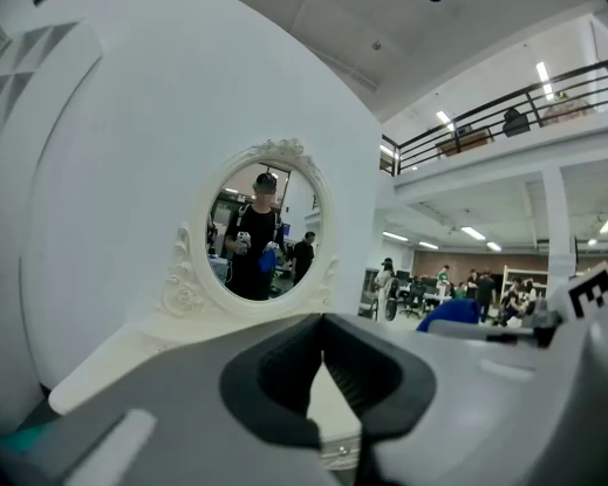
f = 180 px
1. Does pixel x=349, y=180 lie beyond 200 centimetres of the camera?
Nope.
2. What is the distance between the camera and pixel x=219, y=200?
61.8 centimetres.
3. For this image, determine the depth of pixel x=450, y=141.
209.0 centimetres.
4. Camera-to-pixel x=165, y=259 range?
53.7 centimetres.
5. I'd like the distance from the camera to pixel x=200, y=332.
56.9 centimetres.
